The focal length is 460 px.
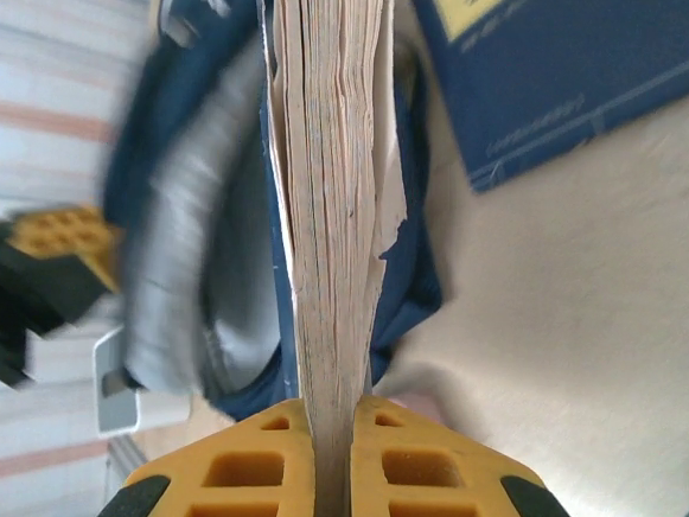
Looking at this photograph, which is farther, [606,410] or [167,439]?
[167,439]

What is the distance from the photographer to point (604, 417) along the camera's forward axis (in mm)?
204

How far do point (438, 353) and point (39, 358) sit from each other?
0.657 m

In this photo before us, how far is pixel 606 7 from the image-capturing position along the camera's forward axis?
0.641 ft

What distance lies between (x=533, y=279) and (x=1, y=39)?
2.394ft

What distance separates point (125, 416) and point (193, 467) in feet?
1.814

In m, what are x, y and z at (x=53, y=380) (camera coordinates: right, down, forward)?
(-0.442, 0.185, 0.694)

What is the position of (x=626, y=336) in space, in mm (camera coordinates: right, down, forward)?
(120, 33, 198)

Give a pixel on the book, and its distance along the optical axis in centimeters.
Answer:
[326,185], 7.3 centimeters

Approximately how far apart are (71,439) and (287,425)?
809 mm

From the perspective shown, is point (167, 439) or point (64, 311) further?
point (167, 439)

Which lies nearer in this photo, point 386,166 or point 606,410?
point 386,166

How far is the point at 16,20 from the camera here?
609 millimetres

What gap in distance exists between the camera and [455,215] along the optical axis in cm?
26.6

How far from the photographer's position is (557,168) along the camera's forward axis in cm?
22.2

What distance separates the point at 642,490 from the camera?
0.192 metres

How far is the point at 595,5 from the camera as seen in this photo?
0.199m

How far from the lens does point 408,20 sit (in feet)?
0.959
